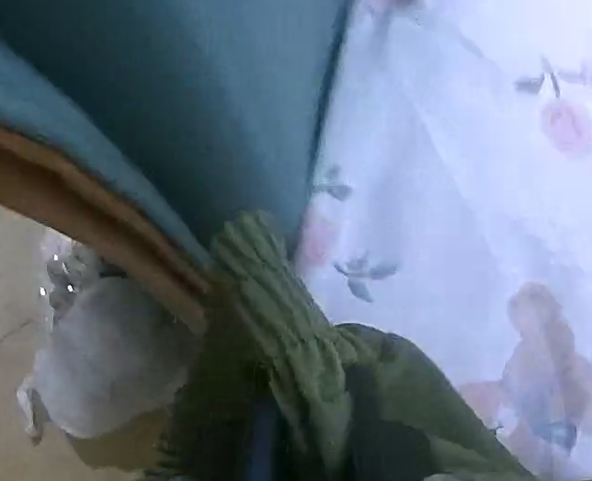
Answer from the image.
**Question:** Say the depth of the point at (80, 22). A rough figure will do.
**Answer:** 8 centimetres

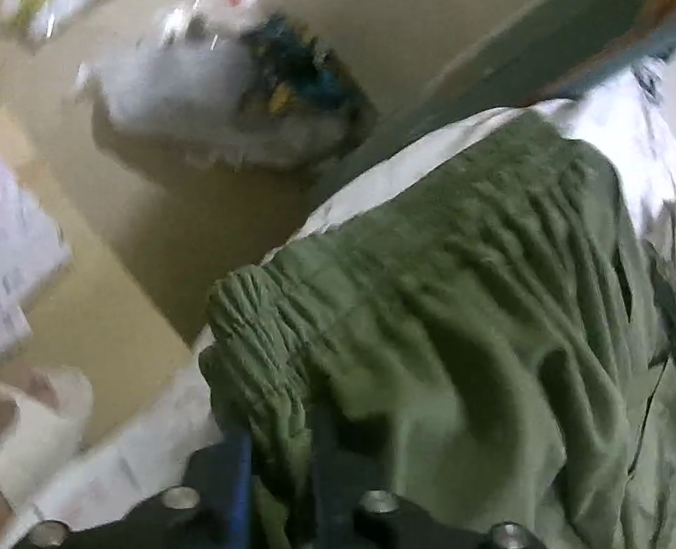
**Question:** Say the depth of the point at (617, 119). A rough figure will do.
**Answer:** 38 centimetres

